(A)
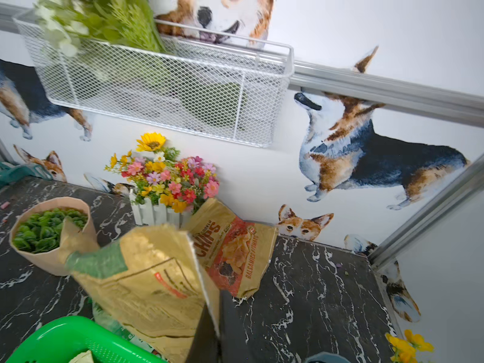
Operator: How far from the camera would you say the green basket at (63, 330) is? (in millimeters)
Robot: About 295 mm.
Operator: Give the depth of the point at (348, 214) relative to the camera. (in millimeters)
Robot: About 594 mm.
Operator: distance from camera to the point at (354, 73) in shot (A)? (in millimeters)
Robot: About 370 mm.
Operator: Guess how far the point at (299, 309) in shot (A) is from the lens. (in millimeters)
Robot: About 494 mm.
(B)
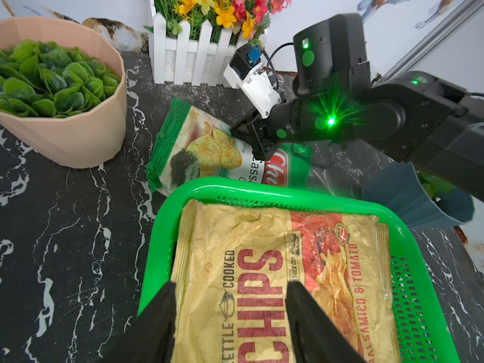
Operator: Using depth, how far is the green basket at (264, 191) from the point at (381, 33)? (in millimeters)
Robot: About 555 mm.
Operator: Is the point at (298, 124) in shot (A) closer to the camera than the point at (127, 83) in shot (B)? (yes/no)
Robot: No.
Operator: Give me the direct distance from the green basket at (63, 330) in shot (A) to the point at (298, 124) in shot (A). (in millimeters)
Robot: About 552 mm.
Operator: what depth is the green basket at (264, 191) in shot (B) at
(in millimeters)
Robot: About 257 mm.
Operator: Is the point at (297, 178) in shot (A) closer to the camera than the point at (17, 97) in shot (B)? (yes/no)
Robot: No.
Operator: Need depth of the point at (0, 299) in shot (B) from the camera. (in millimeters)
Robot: About 207 mm.
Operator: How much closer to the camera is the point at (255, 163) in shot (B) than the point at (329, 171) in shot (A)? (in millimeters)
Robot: 184 mm.
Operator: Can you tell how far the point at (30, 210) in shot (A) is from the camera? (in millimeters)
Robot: About 389 mm.
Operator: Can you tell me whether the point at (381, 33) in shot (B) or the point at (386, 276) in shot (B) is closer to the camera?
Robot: The point at (386, 276) in shot (B).
